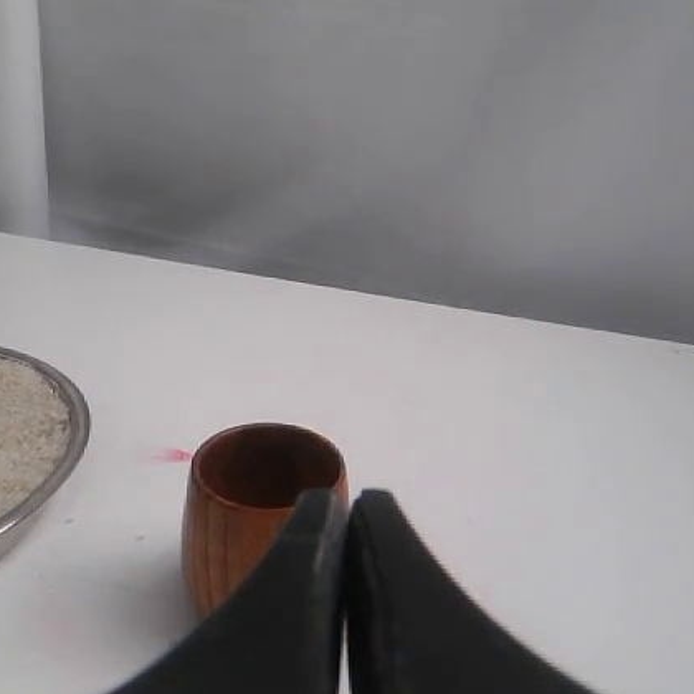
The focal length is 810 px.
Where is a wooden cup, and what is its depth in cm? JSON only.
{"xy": [253, 470], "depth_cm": 38.4}
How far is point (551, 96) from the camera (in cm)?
72.9
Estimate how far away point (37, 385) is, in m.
0.48
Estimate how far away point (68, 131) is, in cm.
85.6
